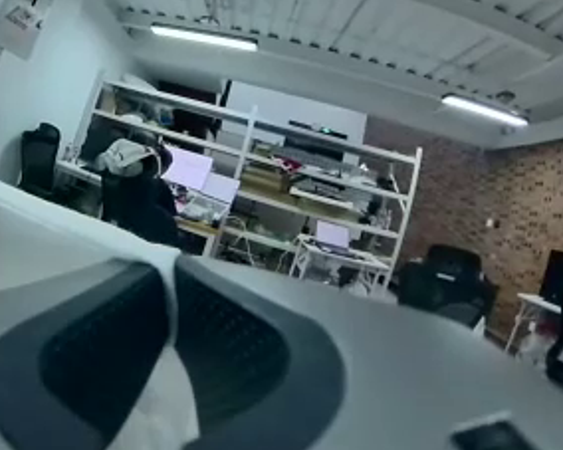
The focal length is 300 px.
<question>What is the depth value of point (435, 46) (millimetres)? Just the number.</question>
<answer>2635</answer>
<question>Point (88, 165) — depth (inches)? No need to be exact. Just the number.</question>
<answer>105</answer>
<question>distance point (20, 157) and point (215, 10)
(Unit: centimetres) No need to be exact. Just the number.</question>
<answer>221</answer>
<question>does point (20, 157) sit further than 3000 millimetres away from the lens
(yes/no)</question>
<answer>No</answer>
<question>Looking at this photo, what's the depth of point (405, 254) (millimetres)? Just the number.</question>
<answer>5367</answer>
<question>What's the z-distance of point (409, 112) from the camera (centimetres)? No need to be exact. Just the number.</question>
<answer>384</answer>
